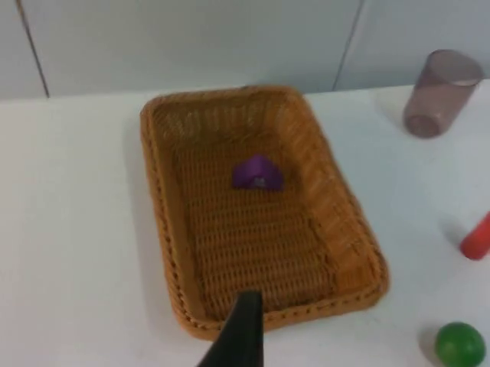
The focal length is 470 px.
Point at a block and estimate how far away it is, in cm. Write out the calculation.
Location: (256, 173)
Edge pixels: (233, 170), (281, 173)
Size in pixels = sqrt((281 - 233)^2 + (173 - 170)^2) = 48 px
Physical size ≈ 5.9 cm
Distance = focal length * physical size / size in pixels = 470 * 5.9 / 48 = 57.8 cm
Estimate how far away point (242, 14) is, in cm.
60.9
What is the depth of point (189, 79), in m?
0.679
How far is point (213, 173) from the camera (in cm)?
57.8
